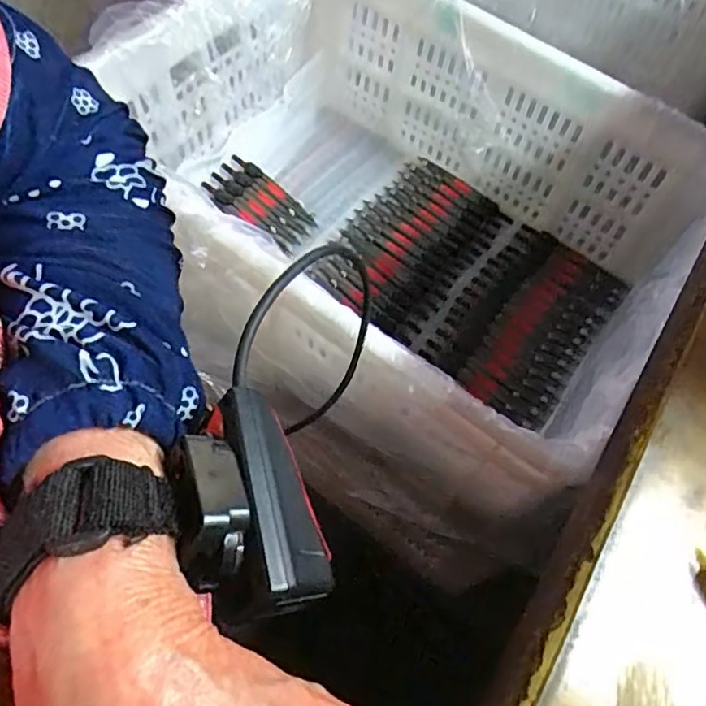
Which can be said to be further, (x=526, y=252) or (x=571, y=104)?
(x=526, y=252)

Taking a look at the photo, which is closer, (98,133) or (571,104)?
(98,133)

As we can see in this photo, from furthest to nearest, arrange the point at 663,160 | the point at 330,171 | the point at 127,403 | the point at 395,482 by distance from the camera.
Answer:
1. the point at 330,171
2. the point at 663,160
3. the point at 395,482
4. the point at 127,403

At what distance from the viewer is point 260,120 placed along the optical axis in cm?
67.4

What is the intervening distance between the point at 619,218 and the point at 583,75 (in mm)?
145

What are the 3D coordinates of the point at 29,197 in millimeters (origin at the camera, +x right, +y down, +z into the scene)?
(-118, -57, 220)

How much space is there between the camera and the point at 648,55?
730 mm

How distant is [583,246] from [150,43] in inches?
17.88

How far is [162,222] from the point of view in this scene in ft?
0.81

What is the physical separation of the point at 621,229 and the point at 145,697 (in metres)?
0.59

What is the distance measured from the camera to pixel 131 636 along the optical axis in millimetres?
135

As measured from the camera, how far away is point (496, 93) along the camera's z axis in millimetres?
569

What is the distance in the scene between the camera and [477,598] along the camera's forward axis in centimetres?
41.5

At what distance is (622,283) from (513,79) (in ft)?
0.77

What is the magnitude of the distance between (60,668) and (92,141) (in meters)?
0.19

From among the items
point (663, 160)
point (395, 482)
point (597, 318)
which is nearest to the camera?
point (395, 482)

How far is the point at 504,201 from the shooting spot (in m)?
0.66

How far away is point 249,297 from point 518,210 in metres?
0.36

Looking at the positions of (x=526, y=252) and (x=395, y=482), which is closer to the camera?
(x=395, y=482)

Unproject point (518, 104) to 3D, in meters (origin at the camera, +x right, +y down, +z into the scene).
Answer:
(0.154, -0.231, 0.557)

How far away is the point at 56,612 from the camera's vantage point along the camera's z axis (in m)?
0.14

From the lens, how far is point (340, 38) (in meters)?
0.65

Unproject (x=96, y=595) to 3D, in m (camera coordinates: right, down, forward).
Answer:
(-0.060, 0.057, 0.140)
